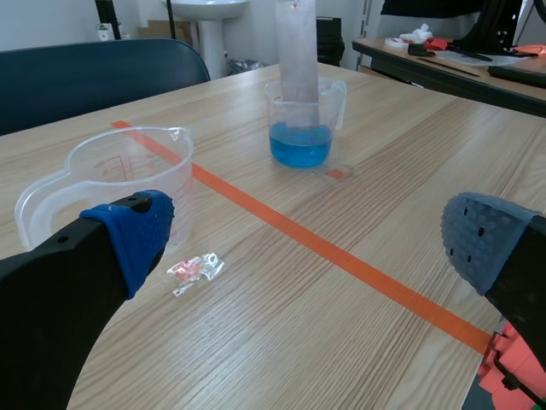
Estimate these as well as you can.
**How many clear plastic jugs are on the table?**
There are two clear plastic jugs on the table.

**For my depth test, please say which of the spot near (x=194, y=269) and the spot at (x=375, y=180) is the farther object.**
spot at (x=375, y=180)

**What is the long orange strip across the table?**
A strip of tape

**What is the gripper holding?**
Nothing

